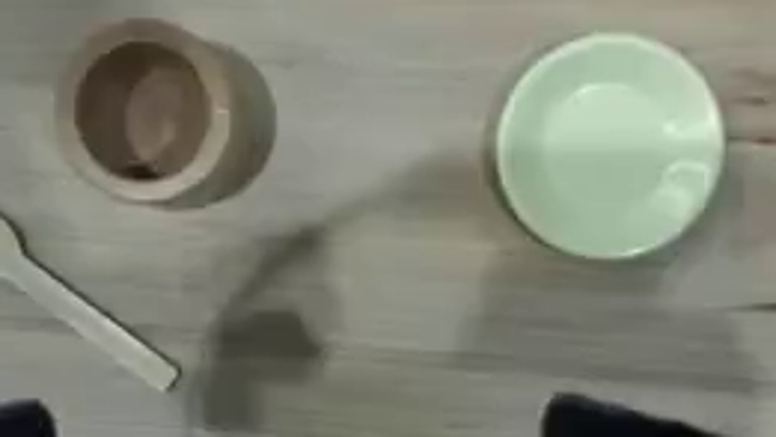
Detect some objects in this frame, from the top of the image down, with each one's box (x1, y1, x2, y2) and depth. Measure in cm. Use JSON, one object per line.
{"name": "brown cup", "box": [56, 18, 274, 208], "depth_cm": 39.3}
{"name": "light green bowl", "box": [494, 33, 725, 259], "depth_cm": 39.3}

